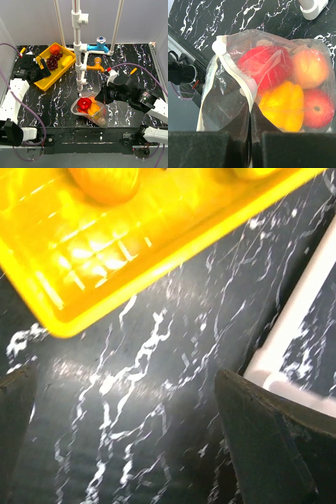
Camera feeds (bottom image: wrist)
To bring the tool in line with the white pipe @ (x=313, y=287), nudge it right.
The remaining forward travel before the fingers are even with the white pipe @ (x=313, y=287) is 189 millimetres.
